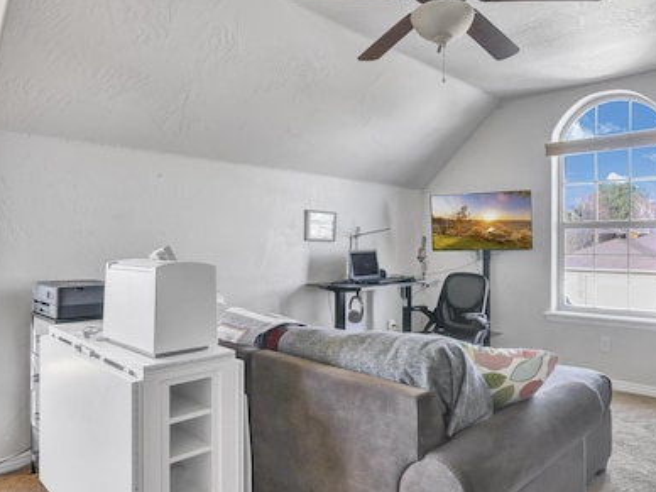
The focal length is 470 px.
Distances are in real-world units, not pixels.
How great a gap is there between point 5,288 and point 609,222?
13.6ft

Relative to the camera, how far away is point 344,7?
2736 mm

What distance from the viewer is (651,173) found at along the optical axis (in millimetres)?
3382

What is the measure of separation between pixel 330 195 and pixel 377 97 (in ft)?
3.49

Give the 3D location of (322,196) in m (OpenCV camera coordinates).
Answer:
(-0.02, -0.44, 4.31)

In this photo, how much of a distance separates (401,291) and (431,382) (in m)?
3.61

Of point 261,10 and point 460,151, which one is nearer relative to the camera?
point 261,10

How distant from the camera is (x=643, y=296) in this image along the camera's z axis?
136 inches

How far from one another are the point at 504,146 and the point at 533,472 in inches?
140

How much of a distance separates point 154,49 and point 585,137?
3.31 m

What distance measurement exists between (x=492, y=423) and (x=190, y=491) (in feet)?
3.46

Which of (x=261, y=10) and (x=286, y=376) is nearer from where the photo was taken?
(x=286, y=376)

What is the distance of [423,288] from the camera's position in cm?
502

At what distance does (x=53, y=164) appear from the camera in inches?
118

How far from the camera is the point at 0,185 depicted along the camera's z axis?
110 inches

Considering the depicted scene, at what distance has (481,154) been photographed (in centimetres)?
446

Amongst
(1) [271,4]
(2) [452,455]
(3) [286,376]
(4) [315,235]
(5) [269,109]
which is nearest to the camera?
(2) [452,455]

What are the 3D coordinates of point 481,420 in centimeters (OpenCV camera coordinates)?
(46, 52, 133)

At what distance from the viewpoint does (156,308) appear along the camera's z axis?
5.04 feet

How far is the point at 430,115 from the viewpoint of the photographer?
13.3ft

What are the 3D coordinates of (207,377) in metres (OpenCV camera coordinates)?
(-0.38, 0.43, 1.62)

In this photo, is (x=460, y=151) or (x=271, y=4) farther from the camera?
(x=460, y=151)

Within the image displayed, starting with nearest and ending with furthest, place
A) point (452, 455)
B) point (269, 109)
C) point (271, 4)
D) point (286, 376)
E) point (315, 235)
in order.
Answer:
point (452, 455) < point (286, 376) < point (271, 4) < point (269, 109) < point (315, 235)
